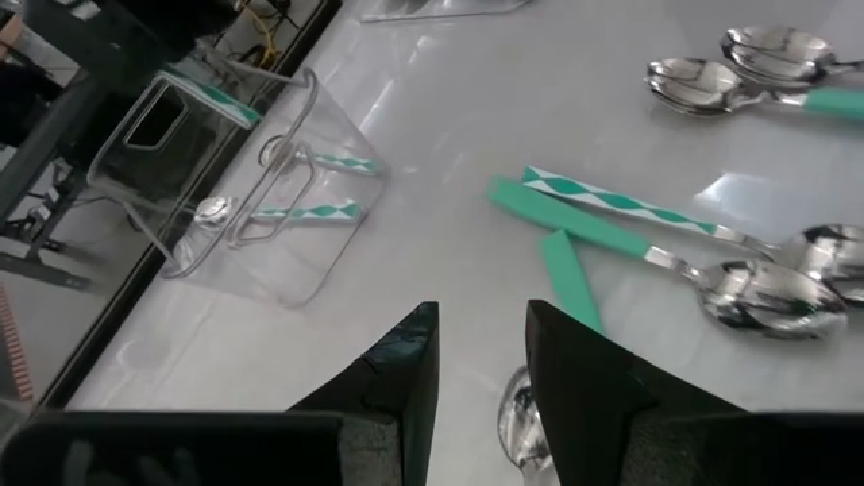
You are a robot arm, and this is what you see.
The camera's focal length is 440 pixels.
> After rotating the image 180 degrees, is the teal-and-white striped handle near (554, 184) on the right or left of the shiny silver-bowled spoon near (780, 56)?
Right
> If the image were rotated 180 degrees, which side would the shiny silver-bowled spoon near (780, 56) be on, right or left?
Left
> Reading the camera's view from left to right, is the gripper reached before the teal-and-white striped handle near (554, 184)?
Yes
> Calling sorted(objects, key=lambda o: o.y) on pixel coordinates with y pointing down, which is first, the teal-and-white striped handle near (554, 184) or the shiny silver-bowled spoon near (780, 56)?
The shiny silver-bowled spoon
> In a top-to-bottom list of what's in the photo, would the shiny silver-bowled spoon near (780, 56) be placed ahead of the teal-and-white striped handle near (554, 184)?
Yes
